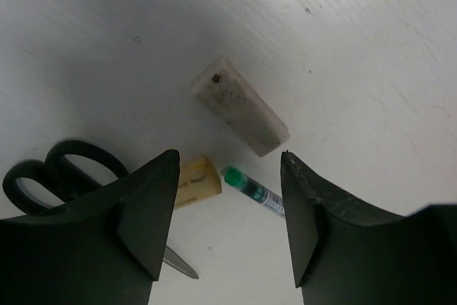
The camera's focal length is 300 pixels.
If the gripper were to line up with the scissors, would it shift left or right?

left

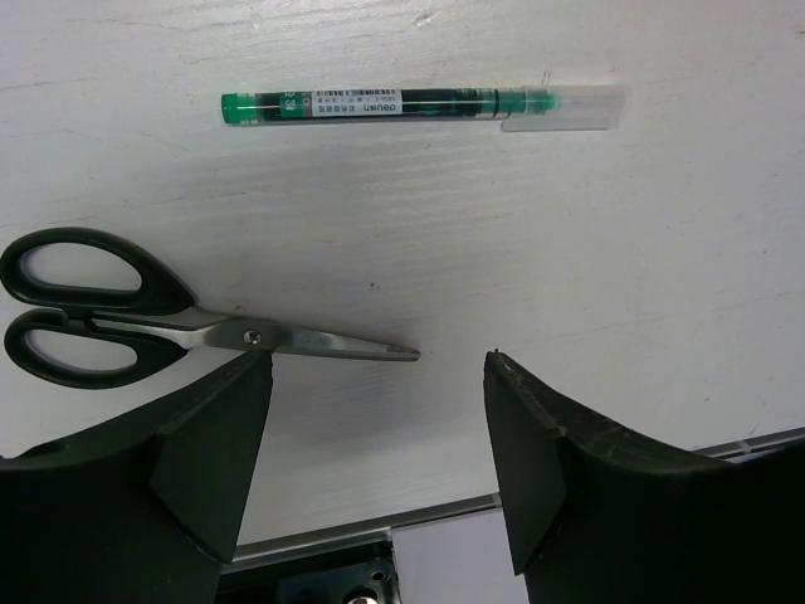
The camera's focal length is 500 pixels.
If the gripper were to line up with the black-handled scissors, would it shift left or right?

left

